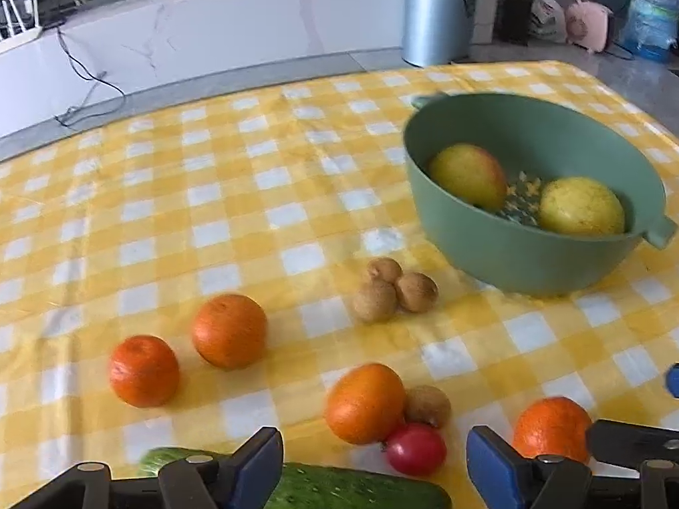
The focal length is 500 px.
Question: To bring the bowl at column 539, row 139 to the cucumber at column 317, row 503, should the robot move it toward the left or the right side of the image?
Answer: Left

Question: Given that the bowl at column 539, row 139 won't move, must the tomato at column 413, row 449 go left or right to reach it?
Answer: Right

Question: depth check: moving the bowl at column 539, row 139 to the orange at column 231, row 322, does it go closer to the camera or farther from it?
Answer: Closer

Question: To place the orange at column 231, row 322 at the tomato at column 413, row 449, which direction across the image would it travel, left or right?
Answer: Right

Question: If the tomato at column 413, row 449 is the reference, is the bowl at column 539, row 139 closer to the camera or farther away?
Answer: Farther

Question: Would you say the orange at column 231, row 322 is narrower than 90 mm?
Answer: Yes

